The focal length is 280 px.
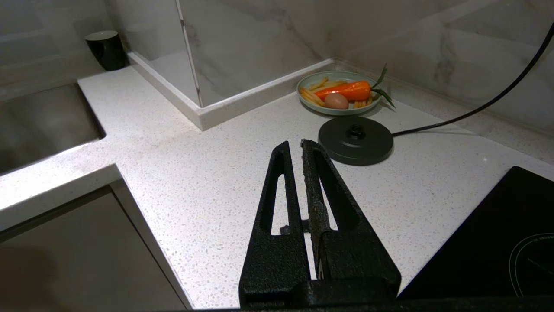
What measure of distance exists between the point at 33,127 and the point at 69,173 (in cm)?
48.6

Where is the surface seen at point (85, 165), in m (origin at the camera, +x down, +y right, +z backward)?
(0.016, -0.367, -0.531)

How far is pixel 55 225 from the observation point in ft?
1.74

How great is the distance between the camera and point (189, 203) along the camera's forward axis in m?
0.45

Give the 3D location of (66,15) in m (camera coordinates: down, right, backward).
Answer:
(-0.427, -0.636, -0.837)

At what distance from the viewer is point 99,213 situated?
0.58m

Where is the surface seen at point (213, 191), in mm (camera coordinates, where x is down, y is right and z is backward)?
(58, -107, -467)

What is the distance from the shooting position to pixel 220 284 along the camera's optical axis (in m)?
0.35

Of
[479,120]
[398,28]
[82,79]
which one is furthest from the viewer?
[82,79]

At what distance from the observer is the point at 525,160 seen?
48.7cm

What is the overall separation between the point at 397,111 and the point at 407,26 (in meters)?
0.18

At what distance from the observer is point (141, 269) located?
2.384ft

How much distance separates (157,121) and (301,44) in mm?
390

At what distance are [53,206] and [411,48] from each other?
2.540ft

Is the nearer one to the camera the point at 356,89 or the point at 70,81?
the point at 356,89

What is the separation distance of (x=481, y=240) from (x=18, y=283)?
2.640 feet

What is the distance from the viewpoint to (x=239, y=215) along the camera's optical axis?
0.43 metres

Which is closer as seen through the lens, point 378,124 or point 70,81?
point 378,124

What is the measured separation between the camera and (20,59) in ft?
2.72

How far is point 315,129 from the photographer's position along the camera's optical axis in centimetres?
58.9

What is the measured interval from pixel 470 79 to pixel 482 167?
18.0 centimetres

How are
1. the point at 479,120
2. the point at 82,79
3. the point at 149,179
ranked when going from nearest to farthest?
the point at 149,179 < the point at 479,120 < the point at 82,79

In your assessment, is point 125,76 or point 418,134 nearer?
point 418,134
